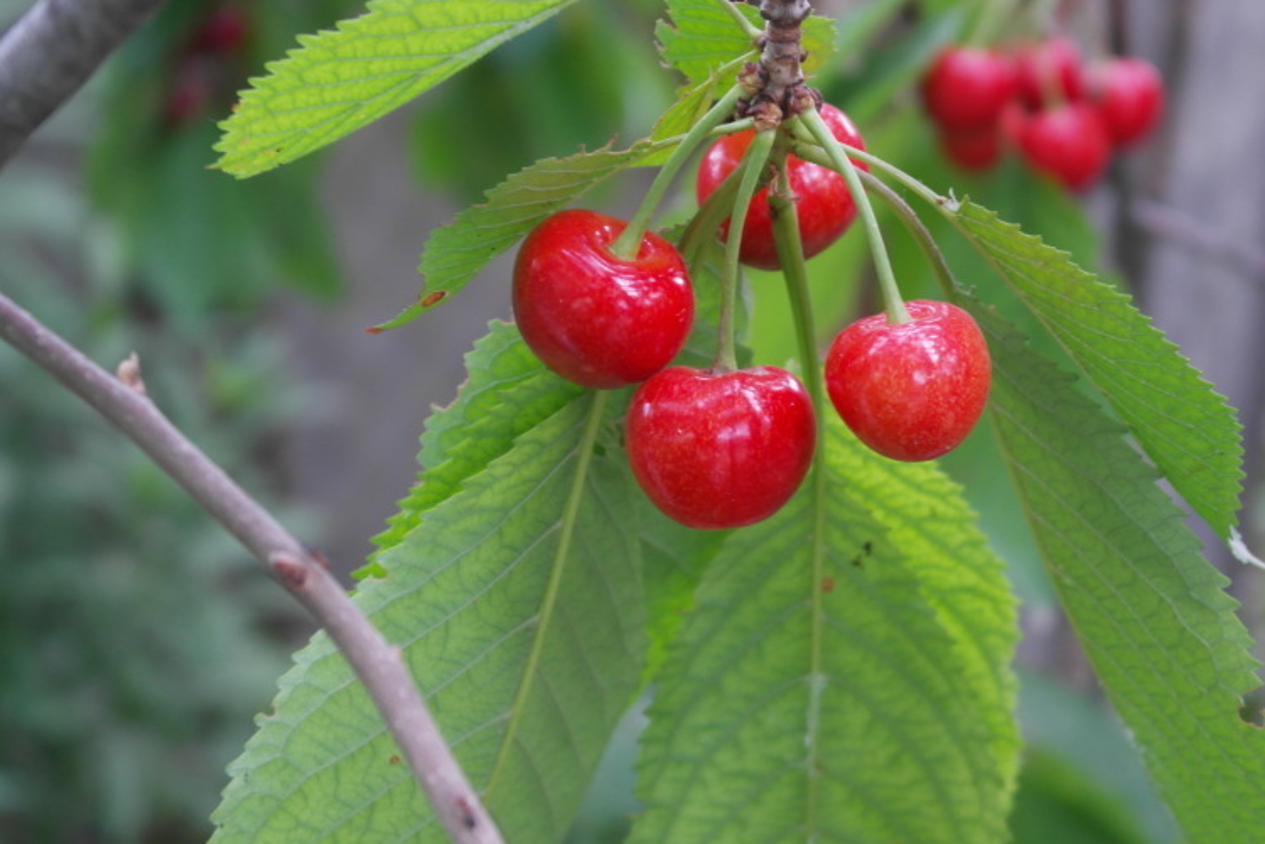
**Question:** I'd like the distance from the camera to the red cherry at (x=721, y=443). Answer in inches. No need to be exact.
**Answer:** Estimated at 8 inches.

